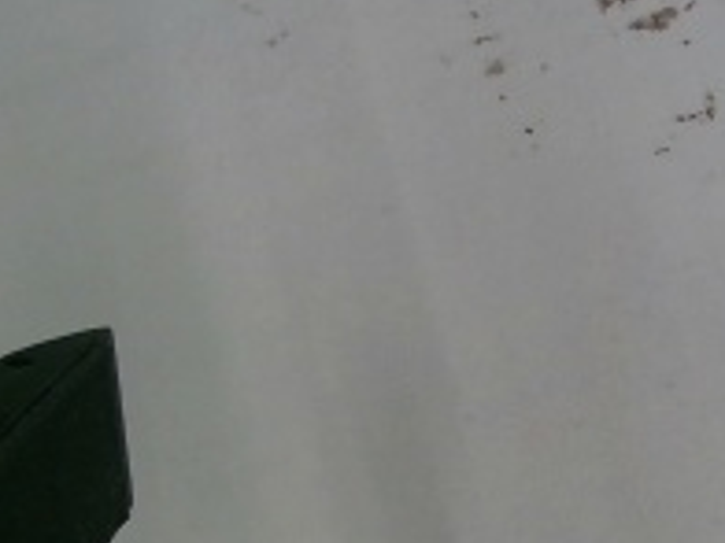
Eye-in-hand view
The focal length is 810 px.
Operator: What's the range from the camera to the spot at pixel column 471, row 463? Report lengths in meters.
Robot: 0.222 meters
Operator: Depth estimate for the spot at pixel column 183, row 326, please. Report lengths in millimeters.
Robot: 234 millimeters
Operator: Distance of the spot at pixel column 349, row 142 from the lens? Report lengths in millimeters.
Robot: 246 millimeters
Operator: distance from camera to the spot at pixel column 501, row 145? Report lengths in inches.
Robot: 9.6 inches
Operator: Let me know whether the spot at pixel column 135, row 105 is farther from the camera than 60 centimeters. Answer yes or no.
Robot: No
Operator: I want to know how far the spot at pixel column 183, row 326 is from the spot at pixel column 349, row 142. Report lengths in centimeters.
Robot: 7.3 centimeters
